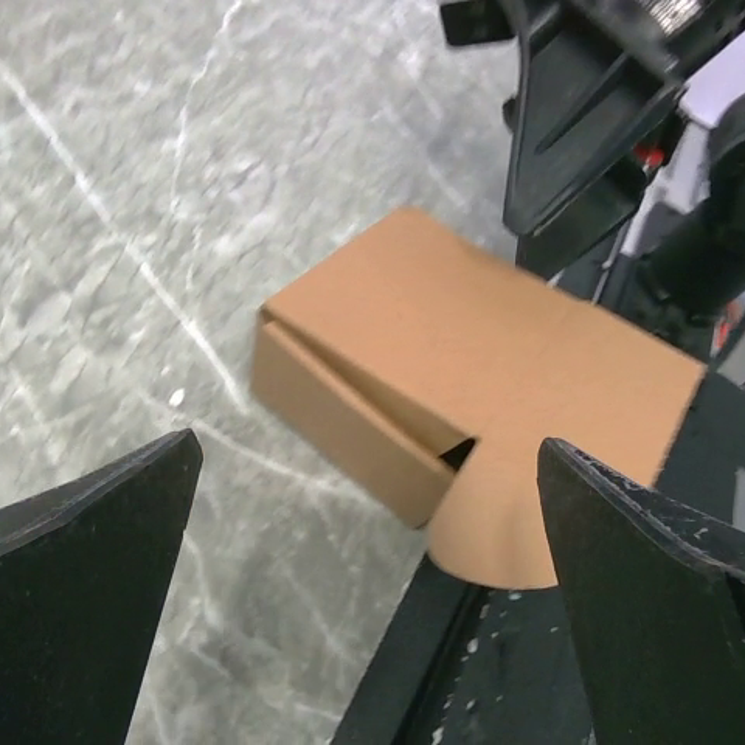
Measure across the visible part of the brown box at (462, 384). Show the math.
True size ≈ 12.3 cm
Opposite edges: (393, 510), (525, 273)
Apparent size = sqrt((525 - 393)^2 + (510 - 273)^2) = 271 px
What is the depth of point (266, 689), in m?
0.227
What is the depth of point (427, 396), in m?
0.229
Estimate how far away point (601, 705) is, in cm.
10.2
